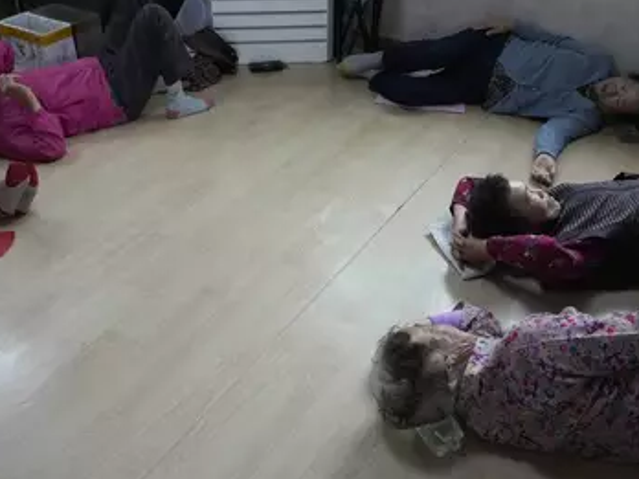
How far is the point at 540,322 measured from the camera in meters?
1.53

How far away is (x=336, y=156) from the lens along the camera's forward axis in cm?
262

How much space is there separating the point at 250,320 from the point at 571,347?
79 cm

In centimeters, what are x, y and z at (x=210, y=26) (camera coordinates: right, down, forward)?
(-44, -85, 322)

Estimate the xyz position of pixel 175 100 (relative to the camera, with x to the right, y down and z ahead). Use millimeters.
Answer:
(-513, -499, 2878)

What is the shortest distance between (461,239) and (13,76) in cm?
155

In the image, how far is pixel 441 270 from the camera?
209cm

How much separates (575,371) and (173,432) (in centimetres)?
81

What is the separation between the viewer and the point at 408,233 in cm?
223

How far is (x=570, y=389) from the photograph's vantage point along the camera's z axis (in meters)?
1.49

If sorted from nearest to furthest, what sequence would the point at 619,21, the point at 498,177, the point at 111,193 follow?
the point at 498,177 < the point at 111,193 < the point at 619,21

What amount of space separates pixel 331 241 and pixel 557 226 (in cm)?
61

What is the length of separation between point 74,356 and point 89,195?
0.71 metres

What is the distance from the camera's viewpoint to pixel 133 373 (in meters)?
1.78

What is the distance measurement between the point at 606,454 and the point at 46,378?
1.19 m

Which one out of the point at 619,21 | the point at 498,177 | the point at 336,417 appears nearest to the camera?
the point at 336,417

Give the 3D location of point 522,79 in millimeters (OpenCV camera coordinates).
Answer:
(732, -576, 2841)

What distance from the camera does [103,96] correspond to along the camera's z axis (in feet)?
9.08

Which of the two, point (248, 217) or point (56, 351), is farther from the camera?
point (248, 217)

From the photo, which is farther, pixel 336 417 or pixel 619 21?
pixel 619 21

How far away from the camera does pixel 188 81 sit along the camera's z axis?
10.0 ft

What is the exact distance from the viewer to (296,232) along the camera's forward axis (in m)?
2.24

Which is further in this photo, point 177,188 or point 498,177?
point 177,188
